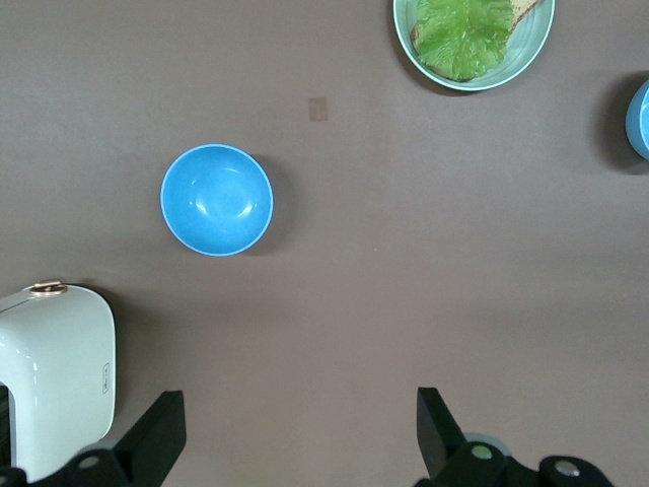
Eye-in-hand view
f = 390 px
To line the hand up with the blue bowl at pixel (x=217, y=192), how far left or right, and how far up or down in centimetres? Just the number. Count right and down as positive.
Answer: [-13.6, -10.4]
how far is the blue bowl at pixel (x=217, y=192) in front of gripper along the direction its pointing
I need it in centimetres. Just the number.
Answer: 36.5
